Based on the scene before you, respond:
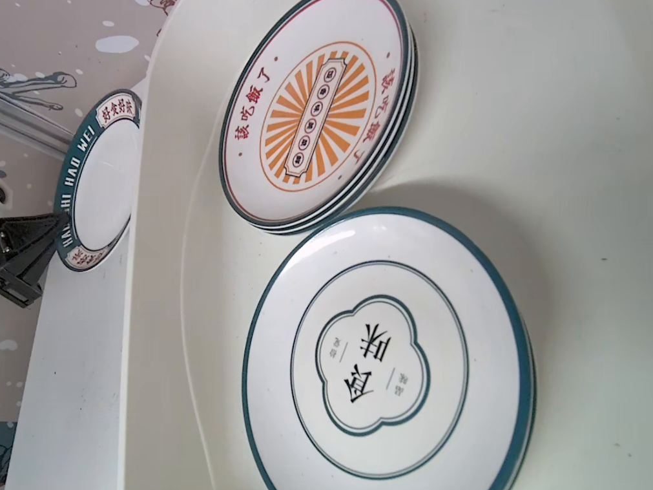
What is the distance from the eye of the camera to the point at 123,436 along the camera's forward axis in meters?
0.275

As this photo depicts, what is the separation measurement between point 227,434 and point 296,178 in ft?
0.636

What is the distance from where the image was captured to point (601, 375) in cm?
20.6

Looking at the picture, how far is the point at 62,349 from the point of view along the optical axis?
551mm

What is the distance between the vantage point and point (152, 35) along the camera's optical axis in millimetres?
568

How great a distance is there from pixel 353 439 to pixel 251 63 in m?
0.306

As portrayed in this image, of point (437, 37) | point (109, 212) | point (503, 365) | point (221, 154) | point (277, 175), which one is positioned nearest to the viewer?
point (503, 365)

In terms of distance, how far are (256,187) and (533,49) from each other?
0.676ft

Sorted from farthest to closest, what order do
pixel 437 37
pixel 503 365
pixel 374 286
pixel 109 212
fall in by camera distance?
pixel 109 212
pixel 437 37
pixel 374 286
pixel 503 365

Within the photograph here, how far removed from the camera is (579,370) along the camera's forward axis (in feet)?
0.694

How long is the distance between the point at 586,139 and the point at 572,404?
0.123 metres

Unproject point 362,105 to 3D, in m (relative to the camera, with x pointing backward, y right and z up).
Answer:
(-0.319, 0.023, 0.090)

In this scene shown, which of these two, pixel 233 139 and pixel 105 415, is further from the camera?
pixel 105 415

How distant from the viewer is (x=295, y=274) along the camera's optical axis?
307mm

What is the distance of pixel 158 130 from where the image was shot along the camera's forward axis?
373 millimetres

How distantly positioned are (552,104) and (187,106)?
0.293 m

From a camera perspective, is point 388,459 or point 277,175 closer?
point 388,459

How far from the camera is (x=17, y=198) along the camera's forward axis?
69.8cm

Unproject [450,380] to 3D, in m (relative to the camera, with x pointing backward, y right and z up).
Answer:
(-0.230, 0.063, -0.067)

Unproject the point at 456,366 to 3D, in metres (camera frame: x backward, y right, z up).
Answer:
(-0.229, 0.066, -0.059)

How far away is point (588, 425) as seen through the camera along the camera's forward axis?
0.665 ft

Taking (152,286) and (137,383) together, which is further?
(152,286)

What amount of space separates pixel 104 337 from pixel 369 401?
37.5 centimetres
